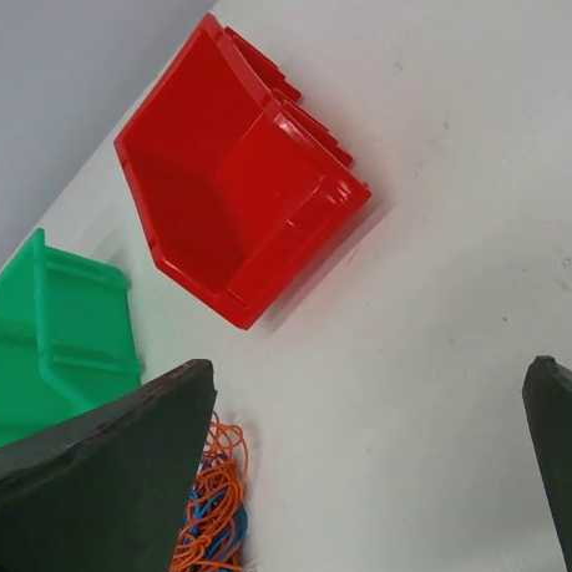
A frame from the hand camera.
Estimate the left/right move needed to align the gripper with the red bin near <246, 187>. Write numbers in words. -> nine centimetres left
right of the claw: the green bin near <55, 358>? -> no
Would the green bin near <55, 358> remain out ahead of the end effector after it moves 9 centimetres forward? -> yes
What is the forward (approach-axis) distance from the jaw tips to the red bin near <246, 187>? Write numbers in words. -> twenty-five centimetres
